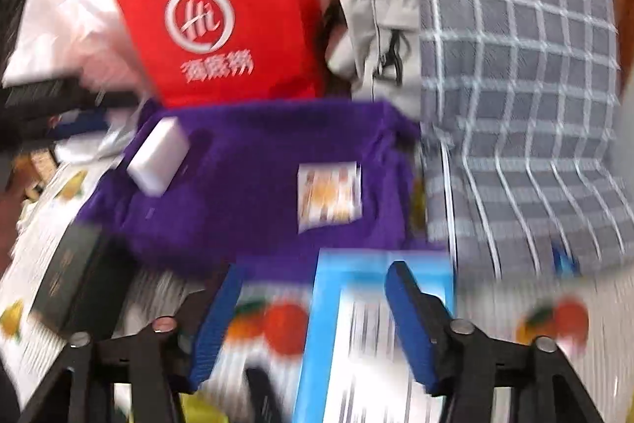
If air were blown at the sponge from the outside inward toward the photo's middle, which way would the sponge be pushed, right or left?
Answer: right
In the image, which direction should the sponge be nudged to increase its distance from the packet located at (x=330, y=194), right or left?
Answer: left
